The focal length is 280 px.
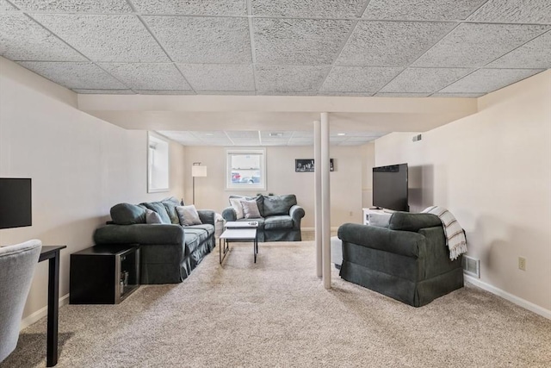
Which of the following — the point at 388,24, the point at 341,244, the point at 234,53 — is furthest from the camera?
the point at 341,244

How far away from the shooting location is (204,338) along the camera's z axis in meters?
2.12

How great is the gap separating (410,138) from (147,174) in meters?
4.44

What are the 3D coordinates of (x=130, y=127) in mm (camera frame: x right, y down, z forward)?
(-1982, -765, 3830)

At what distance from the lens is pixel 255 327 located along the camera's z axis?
227 centimetres

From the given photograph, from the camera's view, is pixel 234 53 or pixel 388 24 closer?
pixel 388 24

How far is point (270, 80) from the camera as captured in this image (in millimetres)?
2637

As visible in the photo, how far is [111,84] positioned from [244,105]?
1313mm

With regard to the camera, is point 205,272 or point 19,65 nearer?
point 19,65

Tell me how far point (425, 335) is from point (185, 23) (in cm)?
275

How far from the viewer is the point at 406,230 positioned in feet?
8.92

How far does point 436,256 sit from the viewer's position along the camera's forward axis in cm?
277

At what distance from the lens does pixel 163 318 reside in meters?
2.43

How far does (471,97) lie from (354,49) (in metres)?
1.96

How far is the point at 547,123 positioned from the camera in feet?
7.93

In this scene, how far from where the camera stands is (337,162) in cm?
709

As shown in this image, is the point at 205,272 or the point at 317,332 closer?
the point at 317,332

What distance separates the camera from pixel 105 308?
2.64 metres

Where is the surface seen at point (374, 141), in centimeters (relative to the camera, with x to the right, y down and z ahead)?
(233, -100, 662)

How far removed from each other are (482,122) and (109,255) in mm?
4189

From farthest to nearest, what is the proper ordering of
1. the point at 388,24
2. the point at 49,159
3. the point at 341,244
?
the point at 341,244 → the point at 49,159 → the point at 388,24

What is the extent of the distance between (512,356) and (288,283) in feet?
6.61

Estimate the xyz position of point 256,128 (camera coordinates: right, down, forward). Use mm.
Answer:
(-269, -766, 3898)
